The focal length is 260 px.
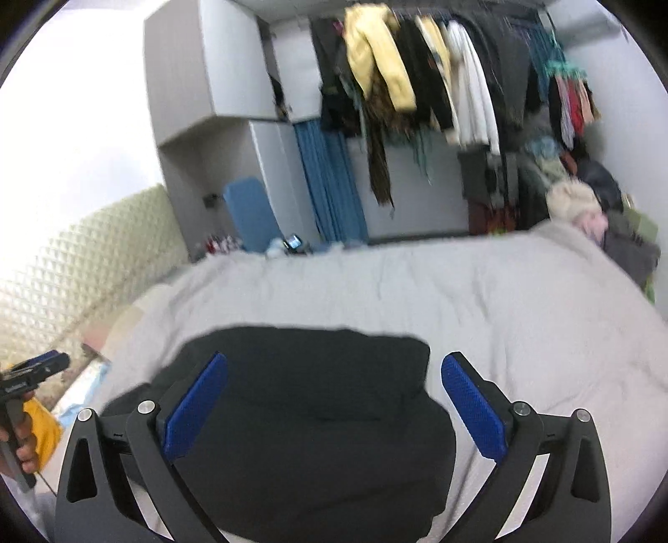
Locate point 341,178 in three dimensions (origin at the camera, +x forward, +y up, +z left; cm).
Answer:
(214.3, 88.6, -8.4)

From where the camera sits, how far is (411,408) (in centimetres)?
33.0

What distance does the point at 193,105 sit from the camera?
94.3 cm

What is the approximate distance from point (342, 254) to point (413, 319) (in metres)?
0.477

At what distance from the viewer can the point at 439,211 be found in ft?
7.304

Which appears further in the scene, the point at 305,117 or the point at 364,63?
the point at 305,117

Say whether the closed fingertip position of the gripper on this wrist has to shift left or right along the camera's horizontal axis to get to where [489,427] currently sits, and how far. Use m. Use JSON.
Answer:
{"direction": "right", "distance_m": 0.052}

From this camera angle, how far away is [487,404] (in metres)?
0.069

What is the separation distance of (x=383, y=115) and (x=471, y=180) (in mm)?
1172

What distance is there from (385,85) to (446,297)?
3.436 ft

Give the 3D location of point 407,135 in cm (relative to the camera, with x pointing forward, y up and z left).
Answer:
(111.0, 72.4, -37.9)

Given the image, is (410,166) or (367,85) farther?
(410,166)

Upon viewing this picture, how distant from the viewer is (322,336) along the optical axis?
1.421ft

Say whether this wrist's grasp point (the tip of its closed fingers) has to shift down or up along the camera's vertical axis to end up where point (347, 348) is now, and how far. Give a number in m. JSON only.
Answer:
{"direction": "down", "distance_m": 0.077}

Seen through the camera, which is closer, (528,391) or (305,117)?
(528,391)

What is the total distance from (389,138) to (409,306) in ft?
4.779

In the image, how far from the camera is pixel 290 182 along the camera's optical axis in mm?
1815

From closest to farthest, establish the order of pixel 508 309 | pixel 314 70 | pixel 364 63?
pixel 508 309, pixel 364 63, pixel 314 70

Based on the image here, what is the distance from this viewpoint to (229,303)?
0.831 metres

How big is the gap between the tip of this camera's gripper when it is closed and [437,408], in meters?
0.297

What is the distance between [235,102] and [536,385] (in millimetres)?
1683

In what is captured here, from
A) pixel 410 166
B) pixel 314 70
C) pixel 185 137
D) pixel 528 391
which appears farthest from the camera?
pixel 410 166

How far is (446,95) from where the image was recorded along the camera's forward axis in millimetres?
863

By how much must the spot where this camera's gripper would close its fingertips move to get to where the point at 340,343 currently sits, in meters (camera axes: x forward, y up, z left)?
(0.287, -0.070, -0.013)

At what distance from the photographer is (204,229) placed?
153.3 cm

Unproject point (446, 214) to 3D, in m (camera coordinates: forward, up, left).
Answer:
(2.228, 0.617, -1.088)

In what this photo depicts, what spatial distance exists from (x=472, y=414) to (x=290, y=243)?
130.1 cm
